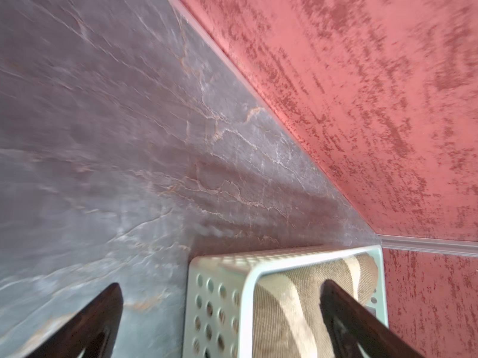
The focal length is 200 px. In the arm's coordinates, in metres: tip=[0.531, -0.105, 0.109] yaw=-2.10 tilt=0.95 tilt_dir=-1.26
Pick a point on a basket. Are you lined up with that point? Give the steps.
Basket: pixel (223, 276)
Spot straight below the gripper: (144, 260)
Offset right in the image ≈ 0.034 m
Offset up in the image ≈ -0.007 m
Image right, in the arm's axes = (cos(yaw), sin(yaw)) = (cos(-2.10), sin(-2.10)) = (-0.505, -0.863)
Image up, in the arm's axes = (-sin(yaw), cos(yaw)) = (0.863, -0.505)
Move = offset right · image right + offset up · image up = 0.034 · (-0.505, -0.863) + (-0.007) · (0.863, -0.505) = (-0.023, -0.026) m
New position = tip + move = (0.531, -0.105) + (-0.023, -0.026) = (0.508, -0.131) m
Distance to move = √((-0.023)² + (-0.026)²) = 0.035 m
Lined up (within 0.02 m)? 0.035 ≥ 0.02, so no
